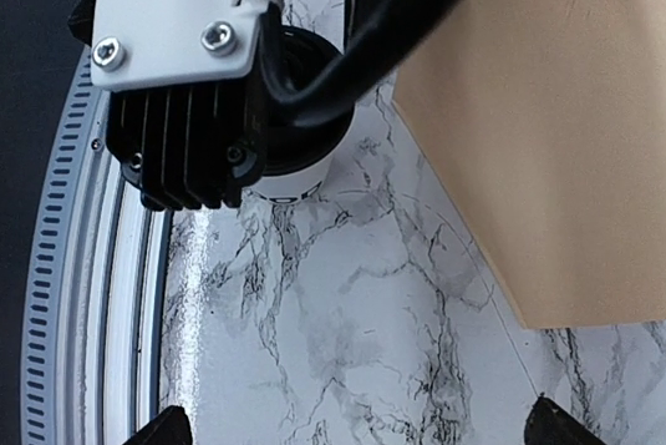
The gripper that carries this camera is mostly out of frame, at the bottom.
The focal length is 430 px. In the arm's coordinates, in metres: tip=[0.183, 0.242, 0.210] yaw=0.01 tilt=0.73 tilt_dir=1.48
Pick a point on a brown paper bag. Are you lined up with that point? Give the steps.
Brown paper bag: pixel (583, 106)
Going straight down, the gripper lands at: (330, 370)
Gap right in the image: about 0.093 m
Gap up in the image: about 0.107 m
Image right, in the arm's axes = (cos(yaw), sin(yaw)) = (cos(0.01), sin(0.01)) = (1.000, 0.010)
Image up, in the arm's axes = (-sin(yaw), cos(yaw)) = (-0.010, 1.000)
Move = gap right * image right + gap up * image up = 0.093 * (1.000, 0.010) + 0.107 * (-0.010, 1.000) = (0.092, 0.108) m
Goal = tip + move = (0.183, 0.242) + (0.092, 0.108) = (0.275, 0.350) m
Distance to move = sqrt(0.092^2 + 0.108^2) = 0.142 m
Lined up (within 0.02 m)? 0.142 >= 0.02, so no
